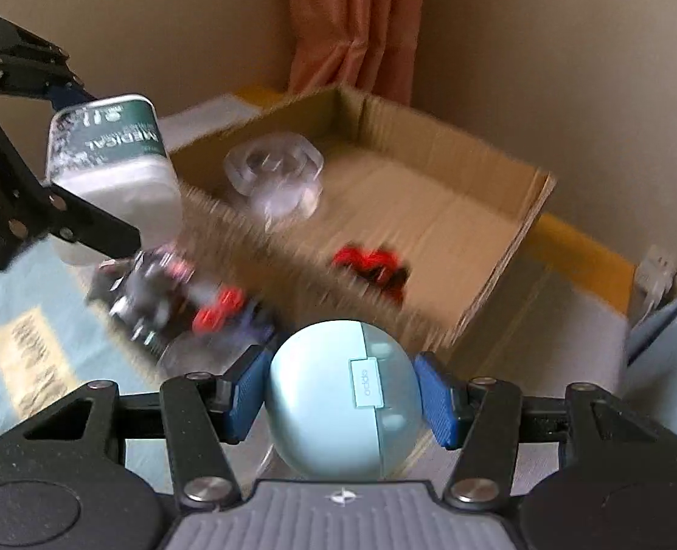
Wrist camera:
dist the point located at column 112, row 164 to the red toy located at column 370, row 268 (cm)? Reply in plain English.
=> Taking depth into account, the point located at column 112, row 164 and the red toy located at column 370, row 268 are 16 cm apart.
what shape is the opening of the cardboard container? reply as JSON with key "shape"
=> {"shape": "rectangular"}
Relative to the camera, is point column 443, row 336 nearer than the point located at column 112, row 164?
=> no
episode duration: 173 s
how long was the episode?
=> 173 s
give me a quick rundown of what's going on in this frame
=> A gripper is holding a small rounded case in front of an open cardboard box on a table. The box has a clear plastic item and something red and black in it, and there's a pile of small items just outside it. Another gripper at the left is holding a white bottle with a green label.
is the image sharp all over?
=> no, background is blurry
